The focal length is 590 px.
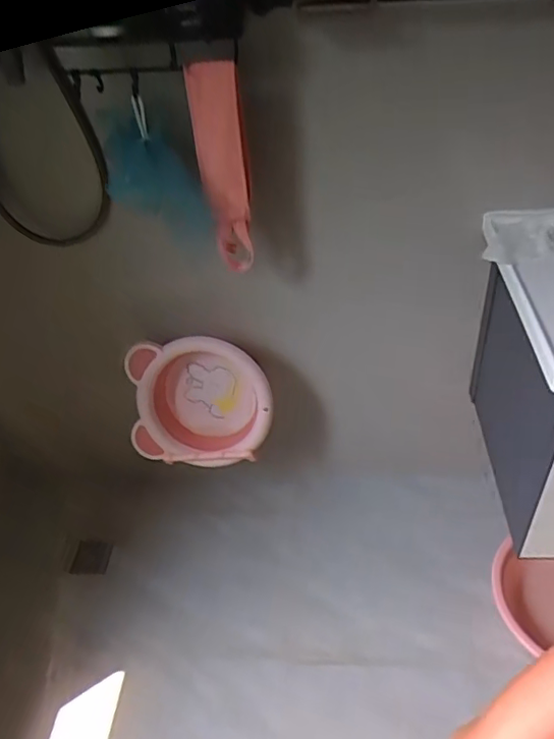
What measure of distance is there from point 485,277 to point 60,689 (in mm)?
1263

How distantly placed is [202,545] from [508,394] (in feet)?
2.90

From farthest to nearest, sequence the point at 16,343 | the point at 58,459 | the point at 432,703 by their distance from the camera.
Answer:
1. the point at 58,459
2. the point at 16,343
3. the point at 432,703

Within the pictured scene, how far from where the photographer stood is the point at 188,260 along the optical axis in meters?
1.28

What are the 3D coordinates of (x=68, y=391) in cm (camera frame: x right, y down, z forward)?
(-51.8, 5.4, 147.3)

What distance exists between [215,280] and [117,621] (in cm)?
85.4

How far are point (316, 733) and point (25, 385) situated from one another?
1.00 metres

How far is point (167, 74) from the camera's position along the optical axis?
0.95m

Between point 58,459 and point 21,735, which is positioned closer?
point 21,735

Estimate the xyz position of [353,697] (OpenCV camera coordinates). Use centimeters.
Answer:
(16.0, 68.5, 123.5)

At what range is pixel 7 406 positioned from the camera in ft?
4.68

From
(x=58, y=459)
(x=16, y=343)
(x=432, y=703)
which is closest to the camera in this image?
(x=432, y=703)

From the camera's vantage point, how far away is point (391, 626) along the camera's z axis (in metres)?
1.36

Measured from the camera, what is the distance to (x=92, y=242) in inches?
49.53

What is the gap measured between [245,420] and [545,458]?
0.65m

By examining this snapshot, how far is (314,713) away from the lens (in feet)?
4.01

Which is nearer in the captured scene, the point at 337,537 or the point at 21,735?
the point at 21,735

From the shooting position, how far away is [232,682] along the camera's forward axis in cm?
129.4

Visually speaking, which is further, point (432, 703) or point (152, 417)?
point (152, 417)

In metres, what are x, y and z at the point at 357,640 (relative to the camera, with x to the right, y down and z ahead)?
(0.184, 0.617, 1.347)

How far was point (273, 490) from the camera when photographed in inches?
64.66

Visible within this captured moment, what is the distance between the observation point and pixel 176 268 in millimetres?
1300

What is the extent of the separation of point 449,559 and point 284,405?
569mm
